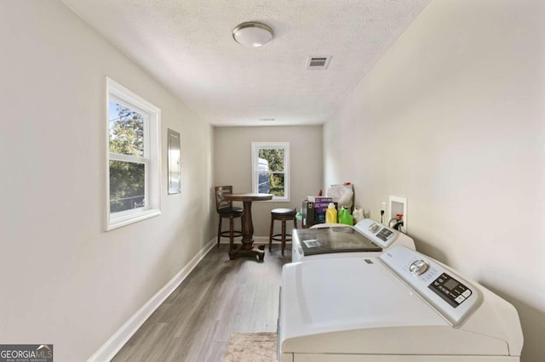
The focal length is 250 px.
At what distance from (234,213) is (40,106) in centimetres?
317

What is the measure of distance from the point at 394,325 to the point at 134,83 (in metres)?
2.43

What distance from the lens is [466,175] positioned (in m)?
1.13

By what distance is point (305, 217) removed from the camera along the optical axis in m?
3.07

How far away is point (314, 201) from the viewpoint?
118 inches

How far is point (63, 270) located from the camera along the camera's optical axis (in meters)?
1.43

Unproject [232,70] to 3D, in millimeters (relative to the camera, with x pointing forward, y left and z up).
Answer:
(2303, 361, 1013)

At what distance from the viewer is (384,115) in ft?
6.64

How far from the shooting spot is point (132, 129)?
7.70ft

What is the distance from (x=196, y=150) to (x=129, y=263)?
217 cm

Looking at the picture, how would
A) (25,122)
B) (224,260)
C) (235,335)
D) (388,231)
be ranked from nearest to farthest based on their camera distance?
(25,122) → (388,231) → (235,335) → (224,260)

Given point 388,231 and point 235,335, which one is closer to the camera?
point 388,231

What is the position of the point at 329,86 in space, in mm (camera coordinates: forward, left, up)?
(2760, -628, 1037)

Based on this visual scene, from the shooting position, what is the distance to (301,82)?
8.70ft

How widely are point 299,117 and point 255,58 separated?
2.26 m

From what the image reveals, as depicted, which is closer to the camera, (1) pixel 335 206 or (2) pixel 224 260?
(1) pixel 335 206

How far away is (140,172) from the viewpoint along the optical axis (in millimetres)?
2484

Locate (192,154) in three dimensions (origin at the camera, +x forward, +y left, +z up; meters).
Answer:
(3.72, 1.18, 0.39)

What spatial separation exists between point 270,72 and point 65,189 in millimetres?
1830

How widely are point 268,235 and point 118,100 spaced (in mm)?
3642

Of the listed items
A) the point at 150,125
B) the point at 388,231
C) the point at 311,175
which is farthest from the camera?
the point at 311,175

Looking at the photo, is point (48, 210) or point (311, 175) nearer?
point (48, 210)

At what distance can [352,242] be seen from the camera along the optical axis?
1.63m
